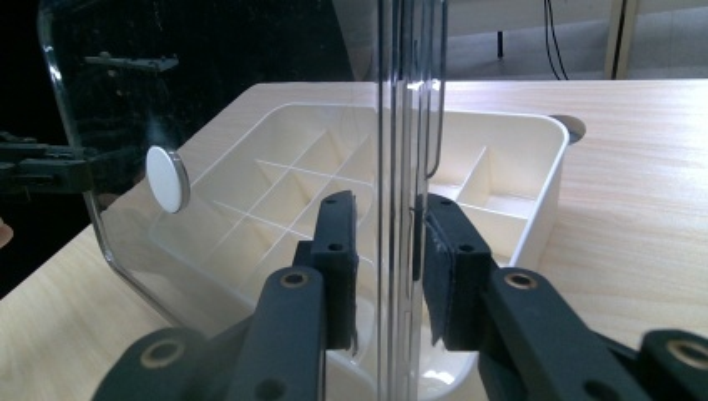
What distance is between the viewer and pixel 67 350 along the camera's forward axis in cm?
36.4

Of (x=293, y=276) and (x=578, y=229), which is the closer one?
(x=293, y=276)

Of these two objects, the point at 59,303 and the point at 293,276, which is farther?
the point at 59,303

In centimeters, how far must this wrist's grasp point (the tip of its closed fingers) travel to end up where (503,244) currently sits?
17.1

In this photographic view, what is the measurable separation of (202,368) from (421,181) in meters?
0.06

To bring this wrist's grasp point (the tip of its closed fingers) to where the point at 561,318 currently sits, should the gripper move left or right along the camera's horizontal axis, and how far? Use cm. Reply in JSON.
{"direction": "right", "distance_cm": 2.5}

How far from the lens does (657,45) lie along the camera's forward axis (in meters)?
1.34

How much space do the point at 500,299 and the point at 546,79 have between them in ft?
5.29

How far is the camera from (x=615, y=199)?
26.6cm

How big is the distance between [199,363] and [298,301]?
0.02 m

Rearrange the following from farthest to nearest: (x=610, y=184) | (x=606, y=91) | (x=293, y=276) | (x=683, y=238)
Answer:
(x=606, y=91) > (x=610, y=184) > (x=683, y=238) > (x=293, y=276)

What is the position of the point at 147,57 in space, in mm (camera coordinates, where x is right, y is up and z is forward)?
(-112, 78, 197)

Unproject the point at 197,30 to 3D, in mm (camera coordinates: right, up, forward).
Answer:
(-74, 80, 172)

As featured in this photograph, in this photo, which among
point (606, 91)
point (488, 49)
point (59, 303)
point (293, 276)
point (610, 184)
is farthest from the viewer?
point (488, 49)

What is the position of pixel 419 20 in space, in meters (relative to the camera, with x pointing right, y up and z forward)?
(0.013, 0.035, 0.071)

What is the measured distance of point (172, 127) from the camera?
0.20 m

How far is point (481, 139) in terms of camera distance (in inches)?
10.92

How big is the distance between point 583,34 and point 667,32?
27.6 centimetres

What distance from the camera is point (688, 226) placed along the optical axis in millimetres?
235

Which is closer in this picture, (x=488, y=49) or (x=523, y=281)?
(x=523, y=281)

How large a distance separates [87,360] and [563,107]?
519mm

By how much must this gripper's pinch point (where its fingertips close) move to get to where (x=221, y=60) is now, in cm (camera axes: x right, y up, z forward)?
(-7.0, 7.1, 5.6)

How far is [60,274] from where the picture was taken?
18.51 inches

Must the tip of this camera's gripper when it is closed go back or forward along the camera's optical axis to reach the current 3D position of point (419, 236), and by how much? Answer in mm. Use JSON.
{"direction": "back", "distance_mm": 25}

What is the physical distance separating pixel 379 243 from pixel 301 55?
0.234 ft

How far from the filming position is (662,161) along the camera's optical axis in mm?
273

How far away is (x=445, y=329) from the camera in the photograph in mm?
78
